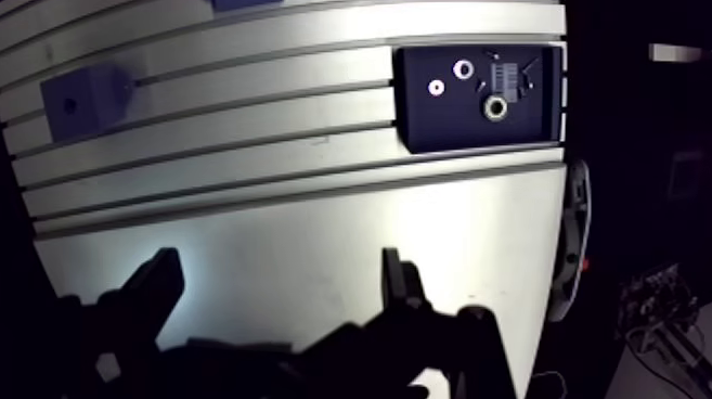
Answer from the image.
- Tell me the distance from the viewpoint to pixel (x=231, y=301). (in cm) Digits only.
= 56
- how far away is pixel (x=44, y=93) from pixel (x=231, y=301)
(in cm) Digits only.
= 38
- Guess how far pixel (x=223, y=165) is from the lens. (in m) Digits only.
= 0.50
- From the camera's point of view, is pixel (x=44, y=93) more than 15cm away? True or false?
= true
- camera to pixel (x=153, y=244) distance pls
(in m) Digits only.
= 0.51
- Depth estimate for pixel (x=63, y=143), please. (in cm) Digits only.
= 46
